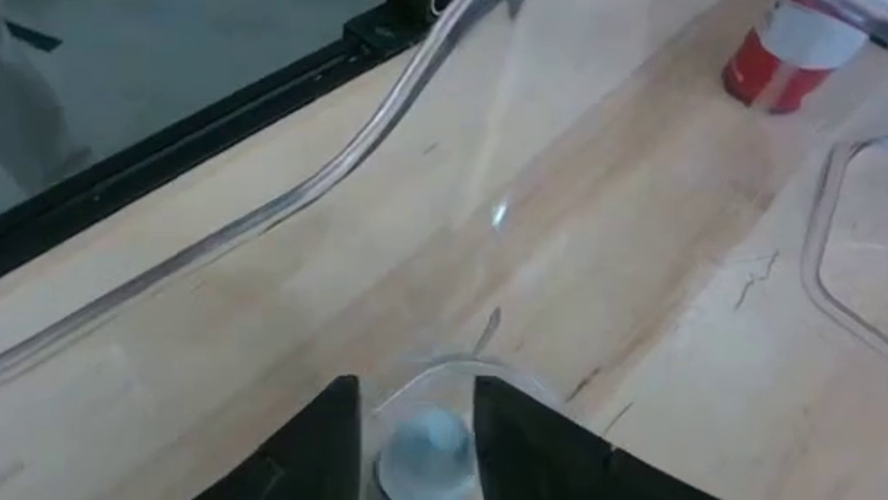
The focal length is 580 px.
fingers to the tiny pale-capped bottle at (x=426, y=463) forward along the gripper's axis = 0.9 centimetres.
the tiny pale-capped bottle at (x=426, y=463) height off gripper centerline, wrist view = Down: 1.9 centimetres.
